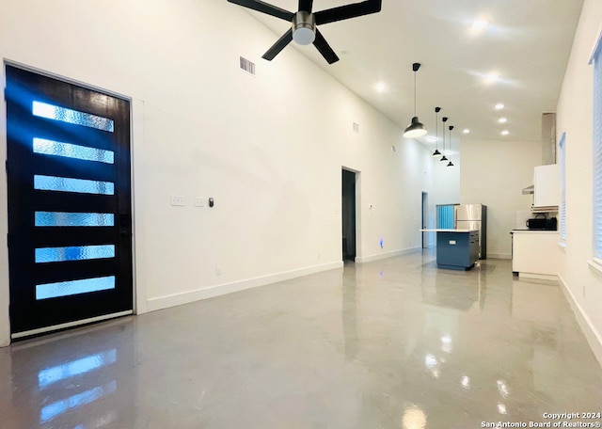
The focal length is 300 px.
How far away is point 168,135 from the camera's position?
3.75 m

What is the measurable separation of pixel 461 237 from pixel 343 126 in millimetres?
3739

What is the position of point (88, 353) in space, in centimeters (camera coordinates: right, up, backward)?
(-174, -114, -242)

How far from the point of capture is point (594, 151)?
2725 millimetres

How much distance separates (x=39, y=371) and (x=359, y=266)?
19.8 feet

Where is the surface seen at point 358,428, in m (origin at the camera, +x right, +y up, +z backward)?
(0.29, -1.08, -1.49)

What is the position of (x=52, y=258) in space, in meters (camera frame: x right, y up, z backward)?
(-2.43, -0.43, -2.88)

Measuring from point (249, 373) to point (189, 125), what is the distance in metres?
3.20

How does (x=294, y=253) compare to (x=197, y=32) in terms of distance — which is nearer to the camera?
(x=197, y=32)

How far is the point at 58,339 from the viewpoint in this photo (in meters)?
2.72

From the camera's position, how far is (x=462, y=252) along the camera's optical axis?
6.54 meters

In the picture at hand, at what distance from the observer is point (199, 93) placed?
13.5ft

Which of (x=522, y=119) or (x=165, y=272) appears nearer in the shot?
(x=165, y=272)

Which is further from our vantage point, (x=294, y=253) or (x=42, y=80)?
(x=294, y=253)

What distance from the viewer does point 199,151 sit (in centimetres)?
407

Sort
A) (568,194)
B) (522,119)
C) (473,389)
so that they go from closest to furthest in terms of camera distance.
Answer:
(473,389) < (568,194) < (522,119)

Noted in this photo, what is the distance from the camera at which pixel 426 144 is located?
477 inches

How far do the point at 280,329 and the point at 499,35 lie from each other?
16.6 feet

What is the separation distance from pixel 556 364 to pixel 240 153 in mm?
4281

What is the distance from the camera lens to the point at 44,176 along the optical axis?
2.84m

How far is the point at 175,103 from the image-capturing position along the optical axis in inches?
151

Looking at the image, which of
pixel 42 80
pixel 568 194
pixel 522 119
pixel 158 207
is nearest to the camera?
pixel 42 80

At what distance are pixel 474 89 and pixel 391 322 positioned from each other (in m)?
5.46
